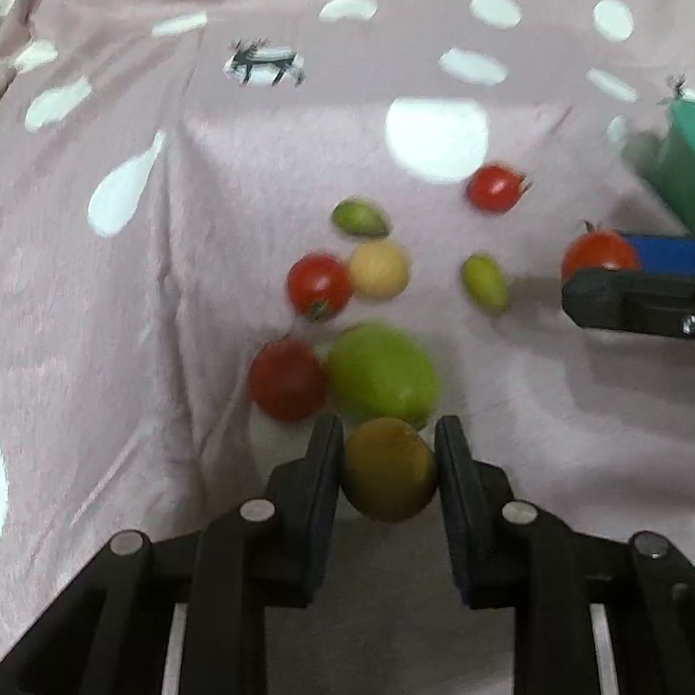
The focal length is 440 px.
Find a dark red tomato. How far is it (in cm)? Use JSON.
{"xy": [286, 375], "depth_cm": 14.3}
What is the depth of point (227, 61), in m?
0.314
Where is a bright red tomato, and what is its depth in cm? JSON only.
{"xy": [600, 249], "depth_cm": 12.6}
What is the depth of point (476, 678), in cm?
10.4
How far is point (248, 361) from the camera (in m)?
0.162
